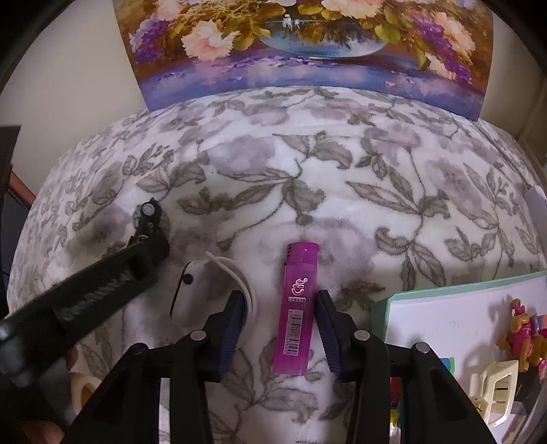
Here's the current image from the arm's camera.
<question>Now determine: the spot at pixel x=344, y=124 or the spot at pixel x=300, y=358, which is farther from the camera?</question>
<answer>spot at pixel x=344, y=124</answer>
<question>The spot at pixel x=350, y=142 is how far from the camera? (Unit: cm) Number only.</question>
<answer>16.7</answer>
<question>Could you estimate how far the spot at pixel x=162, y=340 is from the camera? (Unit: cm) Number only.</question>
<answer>12.1</answer>
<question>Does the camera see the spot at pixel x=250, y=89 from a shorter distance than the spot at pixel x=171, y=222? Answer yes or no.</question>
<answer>No</answer>
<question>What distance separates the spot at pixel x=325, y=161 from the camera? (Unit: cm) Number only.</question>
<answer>16.6</answer>
